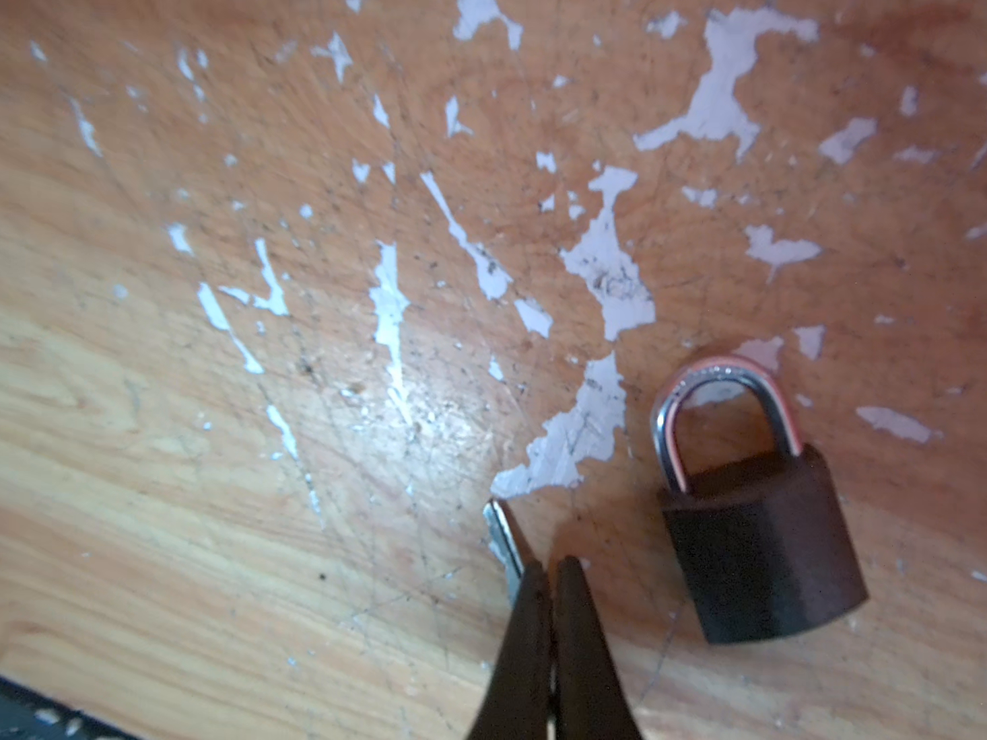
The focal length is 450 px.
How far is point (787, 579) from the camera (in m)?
0.084
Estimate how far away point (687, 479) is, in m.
0.089
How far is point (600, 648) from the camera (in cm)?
6.9
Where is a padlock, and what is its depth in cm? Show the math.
Position in the image: (755, 514)
Endpoints: (666, 523), (829, 471)
Apparent size = √((829 - 666)² + (523 - 471)²) = 171 px
Actual size ≈ 3.1 cm
Distance from the camera = focal length · actual size / apparent size = 450 · 3.1 / 171 = 8.2 cm
